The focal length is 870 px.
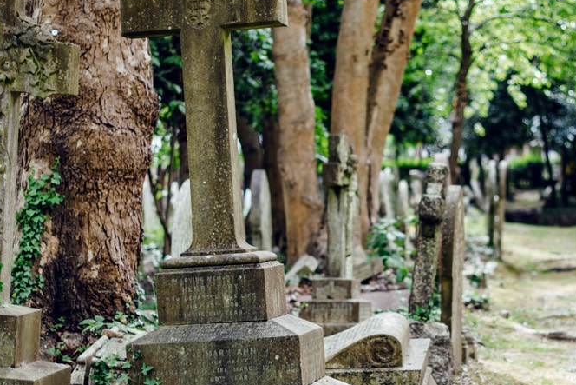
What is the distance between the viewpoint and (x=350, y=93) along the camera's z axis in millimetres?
11877

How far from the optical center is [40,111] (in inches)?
272

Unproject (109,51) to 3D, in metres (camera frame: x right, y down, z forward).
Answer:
(-1.39, -1.10, 7.09)

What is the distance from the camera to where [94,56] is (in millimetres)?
7005

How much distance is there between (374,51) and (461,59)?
6.49 m

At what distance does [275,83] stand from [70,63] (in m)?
7.29

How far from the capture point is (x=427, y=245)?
27.9ft

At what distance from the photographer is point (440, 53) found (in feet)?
67.8

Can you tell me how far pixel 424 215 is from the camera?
8.42 m

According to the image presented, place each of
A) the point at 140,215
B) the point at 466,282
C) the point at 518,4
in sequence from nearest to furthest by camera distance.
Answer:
the point at 140,215, the point at 466,282, the point at 518,4

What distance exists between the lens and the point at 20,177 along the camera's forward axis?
6.73 metres

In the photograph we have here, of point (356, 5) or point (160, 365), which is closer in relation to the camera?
point (160, 365)

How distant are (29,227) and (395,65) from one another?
23.8 feet

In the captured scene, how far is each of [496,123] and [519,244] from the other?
12.0 m

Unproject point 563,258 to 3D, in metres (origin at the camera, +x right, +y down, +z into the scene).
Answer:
(6.53, 1.56, 20.05)

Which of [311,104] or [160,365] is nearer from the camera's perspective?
[160,365]

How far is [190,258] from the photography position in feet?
17.4

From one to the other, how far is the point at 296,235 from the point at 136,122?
16.4 ft

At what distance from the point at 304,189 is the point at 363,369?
205 inches

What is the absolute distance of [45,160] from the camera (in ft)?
22.4

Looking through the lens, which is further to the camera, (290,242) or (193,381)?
(290,242)

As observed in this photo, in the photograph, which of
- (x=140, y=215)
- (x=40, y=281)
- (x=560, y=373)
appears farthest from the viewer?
(x=560, y=373)

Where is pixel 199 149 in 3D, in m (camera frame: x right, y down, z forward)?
(-0.53, -0.26, 5.42)
